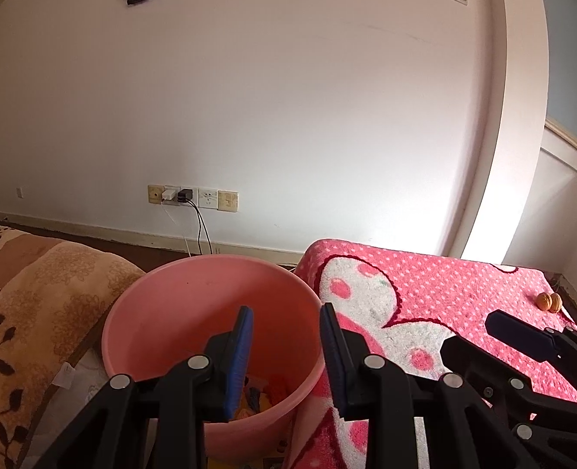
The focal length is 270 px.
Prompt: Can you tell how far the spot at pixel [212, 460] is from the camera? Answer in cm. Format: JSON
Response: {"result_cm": 26.7}

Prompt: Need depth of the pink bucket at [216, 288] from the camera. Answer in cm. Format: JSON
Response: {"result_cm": 33.5}

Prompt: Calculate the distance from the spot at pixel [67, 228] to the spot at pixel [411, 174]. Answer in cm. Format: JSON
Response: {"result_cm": 186.6}

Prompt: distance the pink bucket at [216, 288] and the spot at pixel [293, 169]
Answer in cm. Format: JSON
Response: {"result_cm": 74.4}

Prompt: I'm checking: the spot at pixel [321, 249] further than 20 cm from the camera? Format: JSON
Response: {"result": true}

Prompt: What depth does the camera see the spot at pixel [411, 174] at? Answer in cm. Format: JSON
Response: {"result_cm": 95.7}

